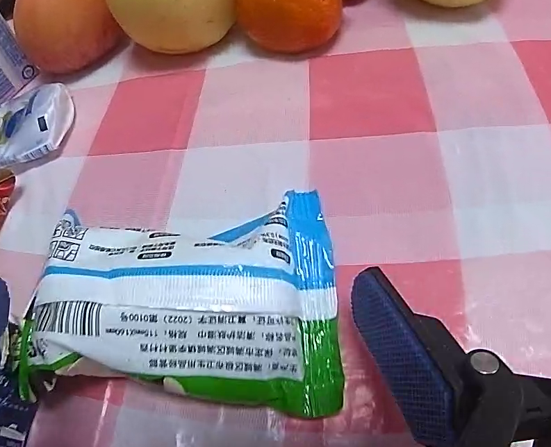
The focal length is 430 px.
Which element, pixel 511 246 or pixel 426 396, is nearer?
pixel 426 396

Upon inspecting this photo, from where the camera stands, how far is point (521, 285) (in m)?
0.129

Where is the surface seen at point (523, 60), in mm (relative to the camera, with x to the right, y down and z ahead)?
(128, -72, 177)

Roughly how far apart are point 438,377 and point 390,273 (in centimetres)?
6.6

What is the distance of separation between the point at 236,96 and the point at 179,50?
48 millimetres

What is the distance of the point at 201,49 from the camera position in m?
0.221

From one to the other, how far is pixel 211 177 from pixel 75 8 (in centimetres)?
13.7

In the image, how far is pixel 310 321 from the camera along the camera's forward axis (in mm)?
124

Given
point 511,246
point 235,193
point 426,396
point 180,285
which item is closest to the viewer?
point 426,396

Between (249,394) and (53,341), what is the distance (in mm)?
58

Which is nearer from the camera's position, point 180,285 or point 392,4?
point 180,285

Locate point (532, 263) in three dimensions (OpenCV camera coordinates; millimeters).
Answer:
(92, 17, 131)

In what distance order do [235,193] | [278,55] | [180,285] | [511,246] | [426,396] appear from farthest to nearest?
1. [278,55]
2. [235,193]
3. [511,246]
4. [180,285]
5. [426,396]

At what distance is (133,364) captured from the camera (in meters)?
0.112

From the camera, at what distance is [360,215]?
0.155m

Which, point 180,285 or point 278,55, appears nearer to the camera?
point 180,285

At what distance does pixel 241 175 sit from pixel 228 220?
0.069 feet

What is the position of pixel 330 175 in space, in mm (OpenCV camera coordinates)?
(22, -18, 166)

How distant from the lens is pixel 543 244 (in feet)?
0.438

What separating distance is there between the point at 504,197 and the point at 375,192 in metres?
0.051

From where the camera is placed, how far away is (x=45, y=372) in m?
0.114

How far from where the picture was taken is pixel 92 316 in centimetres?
11.1

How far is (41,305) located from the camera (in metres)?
0.113
